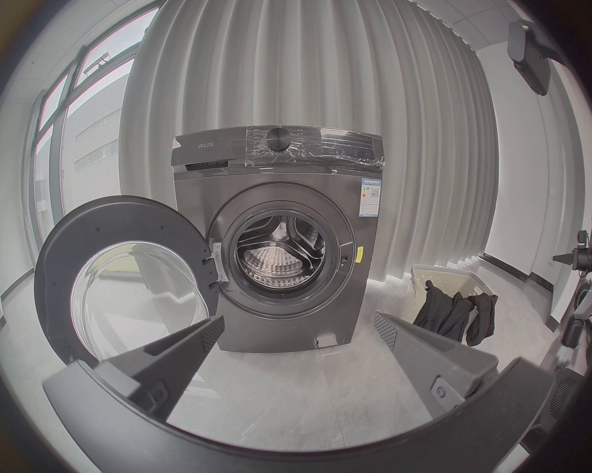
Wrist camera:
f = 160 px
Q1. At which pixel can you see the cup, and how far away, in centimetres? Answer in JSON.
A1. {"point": null, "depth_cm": null}

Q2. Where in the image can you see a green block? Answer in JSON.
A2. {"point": null}

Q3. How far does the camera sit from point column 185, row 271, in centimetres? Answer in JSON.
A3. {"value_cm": 32.5}

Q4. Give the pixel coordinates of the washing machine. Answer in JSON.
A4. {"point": [297, 166]}

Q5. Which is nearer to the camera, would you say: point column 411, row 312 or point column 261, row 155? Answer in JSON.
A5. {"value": "point column 261, row 155"}

